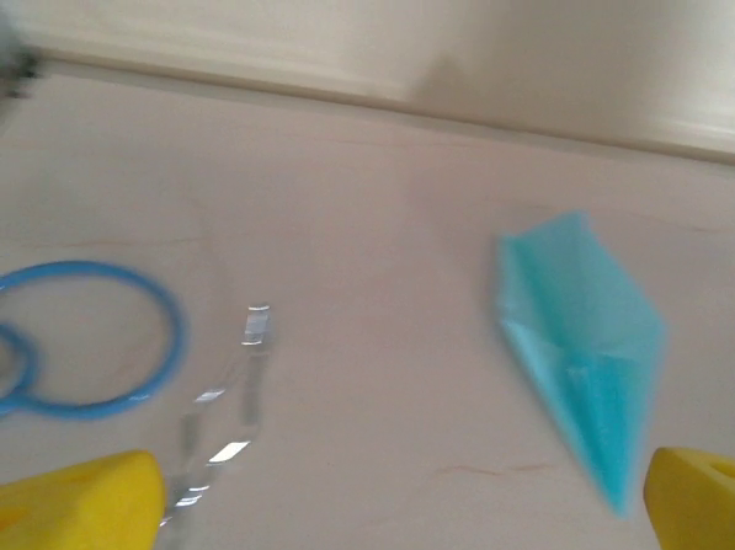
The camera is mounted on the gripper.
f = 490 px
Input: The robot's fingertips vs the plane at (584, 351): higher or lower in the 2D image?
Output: Lower
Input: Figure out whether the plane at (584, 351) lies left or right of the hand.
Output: Right
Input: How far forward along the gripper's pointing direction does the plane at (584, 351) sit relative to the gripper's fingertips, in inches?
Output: 8.4 in
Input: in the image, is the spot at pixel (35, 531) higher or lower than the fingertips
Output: Lower
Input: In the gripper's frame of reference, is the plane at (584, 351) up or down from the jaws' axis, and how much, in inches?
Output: Down 4.2 in
